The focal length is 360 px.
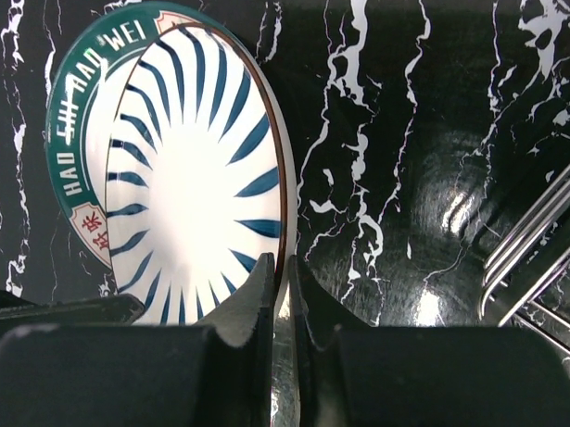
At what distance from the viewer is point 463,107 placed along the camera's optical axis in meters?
0.204

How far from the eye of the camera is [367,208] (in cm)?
23.2

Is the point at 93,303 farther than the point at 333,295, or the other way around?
the point at 333,295

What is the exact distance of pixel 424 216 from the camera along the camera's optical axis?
0.221 meters

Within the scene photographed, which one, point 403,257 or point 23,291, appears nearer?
point 403,257

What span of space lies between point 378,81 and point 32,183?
31.4 cm

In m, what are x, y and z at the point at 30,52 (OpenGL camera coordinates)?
(-0.215, 0.136, -0.305)

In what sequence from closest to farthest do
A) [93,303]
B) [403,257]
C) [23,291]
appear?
[93,303], [403,257], [23,291]

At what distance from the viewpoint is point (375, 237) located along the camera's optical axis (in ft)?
0.767

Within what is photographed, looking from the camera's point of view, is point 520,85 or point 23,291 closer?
point 520,85

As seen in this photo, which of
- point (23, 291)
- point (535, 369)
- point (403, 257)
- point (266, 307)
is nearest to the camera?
point (535, 369)

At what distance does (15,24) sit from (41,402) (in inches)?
15.21

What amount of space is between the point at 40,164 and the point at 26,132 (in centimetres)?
3.1

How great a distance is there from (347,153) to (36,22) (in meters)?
0.279

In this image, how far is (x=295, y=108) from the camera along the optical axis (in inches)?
9.32

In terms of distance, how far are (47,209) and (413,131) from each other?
1.050 feet

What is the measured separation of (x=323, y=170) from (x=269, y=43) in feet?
0.294

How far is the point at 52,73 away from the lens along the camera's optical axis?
301 millimetres

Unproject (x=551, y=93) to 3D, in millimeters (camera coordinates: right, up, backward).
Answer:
(141, 63, -189)

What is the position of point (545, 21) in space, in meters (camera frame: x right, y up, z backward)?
(0.134, 0.099, -0.185)

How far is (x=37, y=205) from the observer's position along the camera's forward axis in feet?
1.098

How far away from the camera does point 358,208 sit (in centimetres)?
23.4

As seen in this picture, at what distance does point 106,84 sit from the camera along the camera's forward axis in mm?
262
